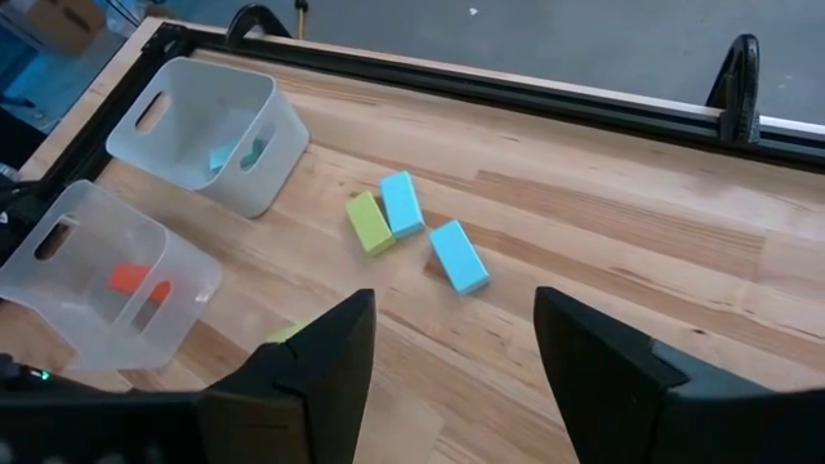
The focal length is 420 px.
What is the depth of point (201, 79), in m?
0.505
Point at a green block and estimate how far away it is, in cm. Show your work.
Position in the image: (370, 223)
Edge pixels: (354, 230), (382, 216)
Apparent size = sqrt((382 - 354)^2 + (230 - 216)^2) = 31 px
Physical size ≈ 3.0 cm
Depth = focal length * physical size / apparent size = 420 * 3.0 / 31 = 40.6 cm
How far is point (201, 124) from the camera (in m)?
0.549
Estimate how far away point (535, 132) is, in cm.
39.7
